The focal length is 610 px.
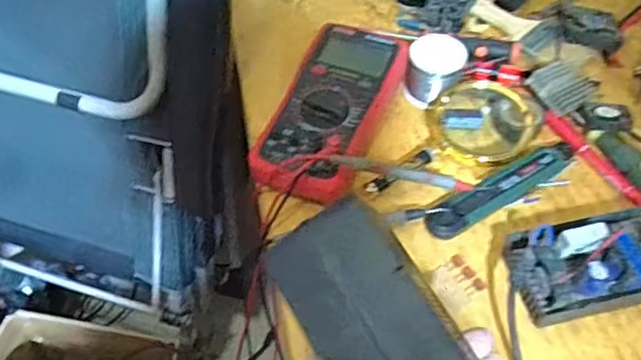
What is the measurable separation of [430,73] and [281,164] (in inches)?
6.87

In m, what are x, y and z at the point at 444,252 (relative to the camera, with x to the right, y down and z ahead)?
(0.101, 0.059, 0.500)

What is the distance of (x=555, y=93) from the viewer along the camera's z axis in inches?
22.88

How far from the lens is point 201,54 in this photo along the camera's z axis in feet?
1.874

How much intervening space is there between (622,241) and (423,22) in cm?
32.1

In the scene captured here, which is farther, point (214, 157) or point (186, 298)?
point (186, 298)

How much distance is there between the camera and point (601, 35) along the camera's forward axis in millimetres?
620

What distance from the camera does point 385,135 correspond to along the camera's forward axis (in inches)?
22.67

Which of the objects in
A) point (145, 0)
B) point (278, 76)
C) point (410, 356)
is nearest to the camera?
point (410, 356)

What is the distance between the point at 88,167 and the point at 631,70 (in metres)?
0.630

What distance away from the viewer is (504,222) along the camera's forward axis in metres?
0.517

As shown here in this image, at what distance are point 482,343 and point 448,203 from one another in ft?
0.598

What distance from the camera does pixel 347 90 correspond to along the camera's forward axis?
547 mm

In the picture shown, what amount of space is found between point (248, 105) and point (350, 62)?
0.372 ft

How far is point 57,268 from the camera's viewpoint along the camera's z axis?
0.997 m

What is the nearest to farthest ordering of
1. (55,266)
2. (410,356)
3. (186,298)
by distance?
(410,356)
(186,298)
(55,266)

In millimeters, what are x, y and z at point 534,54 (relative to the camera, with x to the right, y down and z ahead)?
(216, -128, 620)

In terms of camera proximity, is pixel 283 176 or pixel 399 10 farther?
pixel 399 10

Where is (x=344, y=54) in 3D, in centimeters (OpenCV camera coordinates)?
(2.2, -11.7, 57.0)

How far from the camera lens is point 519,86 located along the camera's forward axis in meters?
0.605

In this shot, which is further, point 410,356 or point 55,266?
point 55,266

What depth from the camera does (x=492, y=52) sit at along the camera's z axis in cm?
60.7

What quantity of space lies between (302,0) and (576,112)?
32.2 centimetres
